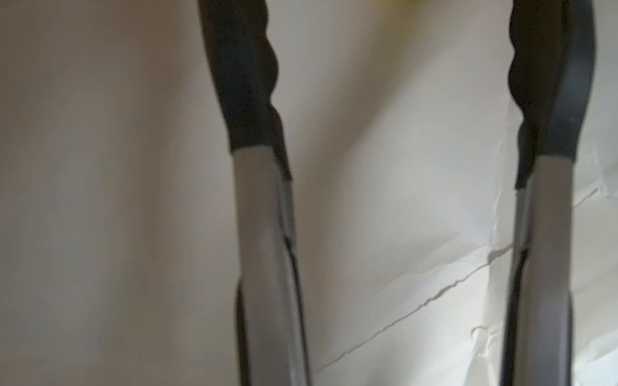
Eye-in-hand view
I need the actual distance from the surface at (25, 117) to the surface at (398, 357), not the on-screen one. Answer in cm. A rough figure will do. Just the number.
17
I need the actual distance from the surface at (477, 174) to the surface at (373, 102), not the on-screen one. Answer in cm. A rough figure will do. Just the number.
5
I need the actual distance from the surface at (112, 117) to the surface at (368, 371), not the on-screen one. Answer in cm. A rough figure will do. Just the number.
14
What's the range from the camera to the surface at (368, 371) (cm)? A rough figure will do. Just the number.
20
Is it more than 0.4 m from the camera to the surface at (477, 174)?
nope
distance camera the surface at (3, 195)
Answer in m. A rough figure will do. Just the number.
0.21
